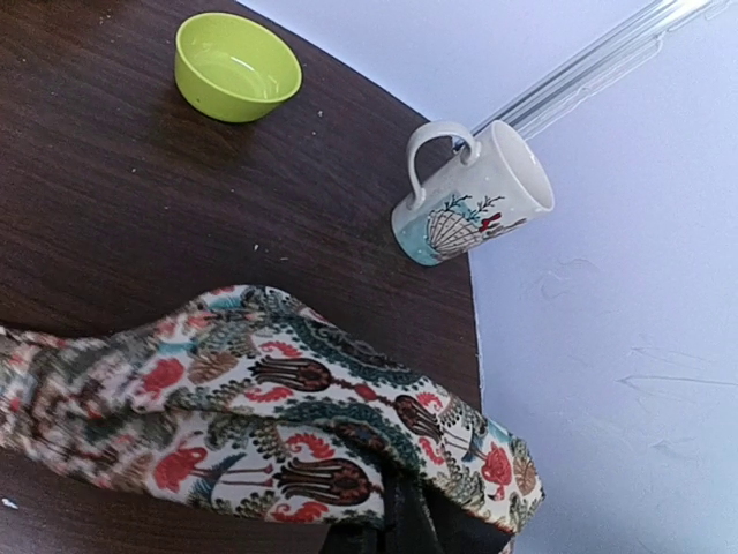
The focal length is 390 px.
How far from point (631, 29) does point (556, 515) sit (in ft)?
2.010

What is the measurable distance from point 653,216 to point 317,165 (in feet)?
1.164

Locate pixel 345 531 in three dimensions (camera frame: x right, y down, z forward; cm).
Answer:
(-0.6, 4.9, 6.4)

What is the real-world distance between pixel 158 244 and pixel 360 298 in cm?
16.4

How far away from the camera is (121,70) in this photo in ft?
0.809

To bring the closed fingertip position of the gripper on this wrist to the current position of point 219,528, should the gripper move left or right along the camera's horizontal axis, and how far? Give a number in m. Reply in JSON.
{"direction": "left", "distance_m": 0.091}

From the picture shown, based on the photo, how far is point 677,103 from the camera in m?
0.343

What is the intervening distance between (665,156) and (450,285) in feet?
0.978

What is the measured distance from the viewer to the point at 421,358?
33.8 centimetres

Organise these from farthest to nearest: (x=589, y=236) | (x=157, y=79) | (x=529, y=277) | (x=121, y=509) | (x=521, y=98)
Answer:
(x=521, y=98) → (x=529, y=277) → (x=589, y=236) → (x=157, y=79) → (x=121, y=509)

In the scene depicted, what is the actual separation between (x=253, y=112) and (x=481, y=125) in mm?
416

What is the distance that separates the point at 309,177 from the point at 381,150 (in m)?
0.121

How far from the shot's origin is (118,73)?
24.4 centimetres

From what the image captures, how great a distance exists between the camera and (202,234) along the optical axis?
0.821ft

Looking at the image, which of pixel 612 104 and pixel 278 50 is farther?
pixel 612 104

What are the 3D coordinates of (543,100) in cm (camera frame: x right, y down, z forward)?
(25.0, -25.7, 50.4)

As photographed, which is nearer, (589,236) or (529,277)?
(589,236)

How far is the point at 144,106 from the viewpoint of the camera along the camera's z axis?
0.252 meters

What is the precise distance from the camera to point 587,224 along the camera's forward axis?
415 millimetres

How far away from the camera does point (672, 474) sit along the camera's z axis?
0.243m

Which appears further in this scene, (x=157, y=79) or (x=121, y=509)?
(x=157, y=79)

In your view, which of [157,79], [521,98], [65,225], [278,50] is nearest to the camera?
[65,225]

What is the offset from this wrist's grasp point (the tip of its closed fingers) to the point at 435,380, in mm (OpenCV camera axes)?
(52, 40, 246)

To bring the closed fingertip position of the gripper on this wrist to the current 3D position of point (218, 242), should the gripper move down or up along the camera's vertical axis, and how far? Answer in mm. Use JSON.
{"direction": "up", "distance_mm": 76}

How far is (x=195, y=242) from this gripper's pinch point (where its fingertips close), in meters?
0.210

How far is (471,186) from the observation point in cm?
30.6

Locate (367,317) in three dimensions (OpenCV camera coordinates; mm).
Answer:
(-6, 35, 317)
